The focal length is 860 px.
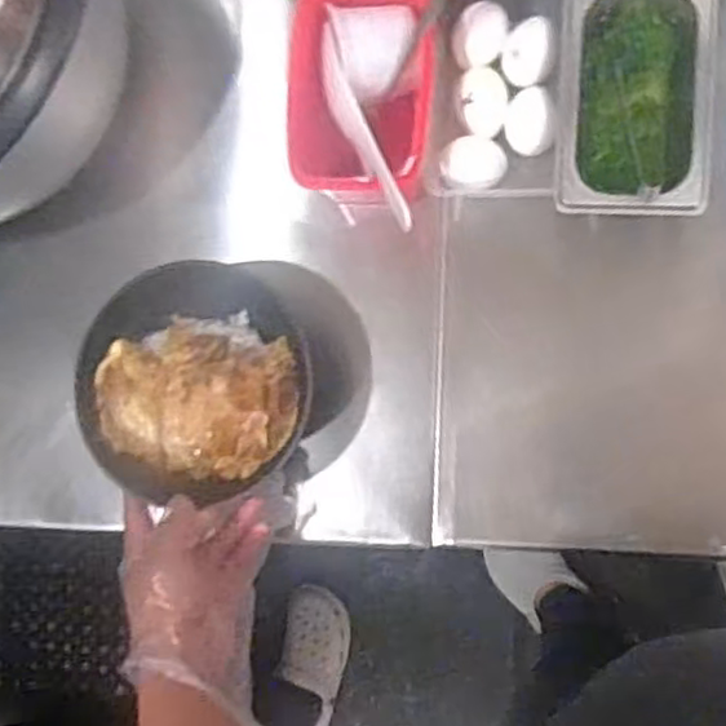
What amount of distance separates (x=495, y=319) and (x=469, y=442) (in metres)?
0.103

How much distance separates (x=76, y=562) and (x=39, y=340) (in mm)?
316

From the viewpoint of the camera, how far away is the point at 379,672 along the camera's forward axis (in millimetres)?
1472

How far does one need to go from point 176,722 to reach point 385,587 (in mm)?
938

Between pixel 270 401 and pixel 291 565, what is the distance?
0.848 meters

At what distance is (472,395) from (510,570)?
0.763 m

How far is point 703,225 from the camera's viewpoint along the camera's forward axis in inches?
28.40

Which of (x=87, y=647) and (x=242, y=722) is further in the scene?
(x=87, y=647)

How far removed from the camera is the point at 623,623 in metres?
1.294

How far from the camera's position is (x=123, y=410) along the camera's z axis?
67.2 cm

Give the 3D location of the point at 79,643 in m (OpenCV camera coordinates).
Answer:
(-0.333, 0.333, 1.030)

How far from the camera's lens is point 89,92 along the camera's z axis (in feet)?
2.604

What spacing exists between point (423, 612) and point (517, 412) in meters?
0.862

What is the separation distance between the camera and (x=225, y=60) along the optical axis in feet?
2.731

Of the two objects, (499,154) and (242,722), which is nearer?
(242,722)

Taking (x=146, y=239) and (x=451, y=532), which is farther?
(x=146, y=239)

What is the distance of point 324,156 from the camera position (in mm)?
657

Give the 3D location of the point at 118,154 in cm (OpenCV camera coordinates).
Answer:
(-22.5, -19.2, 82.8)

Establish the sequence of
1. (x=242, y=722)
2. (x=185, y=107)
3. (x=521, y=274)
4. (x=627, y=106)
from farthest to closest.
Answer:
(x=185, y=107) > (x=521, y=274) > (x=627, y=106) > (x=242, y=722)

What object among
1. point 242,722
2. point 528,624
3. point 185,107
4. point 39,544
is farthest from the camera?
point 528,624

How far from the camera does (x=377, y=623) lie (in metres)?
1.471

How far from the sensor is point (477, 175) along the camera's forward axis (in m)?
0.674

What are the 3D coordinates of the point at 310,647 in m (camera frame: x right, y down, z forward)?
(-0.088, 0.487, 1.461)
